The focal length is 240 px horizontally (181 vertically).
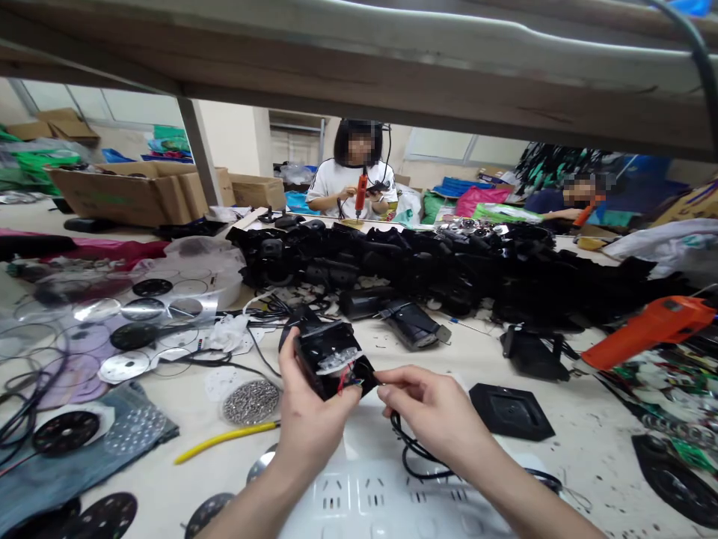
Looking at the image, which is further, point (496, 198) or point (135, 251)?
point (496, 198)

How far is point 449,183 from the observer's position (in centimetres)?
267.8

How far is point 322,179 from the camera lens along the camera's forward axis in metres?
1.17

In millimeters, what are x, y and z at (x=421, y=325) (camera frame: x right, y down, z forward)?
(105, 125, 403)

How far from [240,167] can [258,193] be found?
654mm

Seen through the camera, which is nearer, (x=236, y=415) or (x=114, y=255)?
(x=236, y=415)

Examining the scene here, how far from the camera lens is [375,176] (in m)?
1.18

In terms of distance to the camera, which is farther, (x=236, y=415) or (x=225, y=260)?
(x=225, y=260)

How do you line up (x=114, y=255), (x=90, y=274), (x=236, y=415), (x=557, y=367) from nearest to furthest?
(x=236, y=415) < (x=557, y=367) < (x=90, y=274) < (x=114, y=255)

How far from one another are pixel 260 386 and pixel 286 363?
0.13 m

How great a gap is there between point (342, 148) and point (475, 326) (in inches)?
40.85

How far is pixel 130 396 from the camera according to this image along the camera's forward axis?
29.4cm

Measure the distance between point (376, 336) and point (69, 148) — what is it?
3632mm

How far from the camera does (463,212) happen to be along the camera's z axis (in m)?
2.56

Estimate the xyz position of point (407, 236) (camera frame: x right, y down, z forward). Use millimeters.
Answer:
(168, -155, 834)

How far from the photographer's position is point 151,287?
37.1 centimetres

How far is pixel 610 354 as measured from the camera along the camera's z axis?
1.067ft

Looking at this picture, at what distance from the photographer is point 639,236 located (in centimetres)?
106.4

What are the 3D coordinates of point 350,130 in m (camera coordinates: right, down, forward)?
(-0.038, -0.785, 0.998)

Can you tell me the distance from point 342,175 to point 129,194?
84.3 cm

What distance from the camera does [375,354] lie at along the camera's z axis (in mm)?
421

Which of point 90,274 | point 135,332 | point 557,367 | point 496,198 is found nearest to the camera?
point 135,332

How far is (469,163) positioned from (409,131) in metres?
0.88
